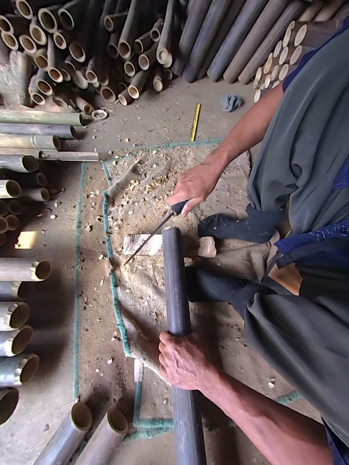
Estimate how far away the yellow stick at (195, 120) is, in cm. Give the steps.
Endpoints: (198, 103), (191, 142)
Actual size ~ 20.6 cm
Size in pixels = sqrt((198 - 191)**2 + (142 - 103)**2) = 40 px
Focal length ~ 160 px
Depth = focal length * actual size / size in pixels = 160 * 20.6 / 40 = 82.4 cm
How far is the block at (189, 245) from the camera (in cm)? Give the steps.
Endpoints: (123, 245), (215, 246)
Actual size ~ 31.9 cm
Size in pixels = sqrt((215 - 123)**2 + (246 - 245)**2) = 92 px
Depth = focal length * actual size / size in pixels = 160 * 31.9 / 92 = 55.5 cm
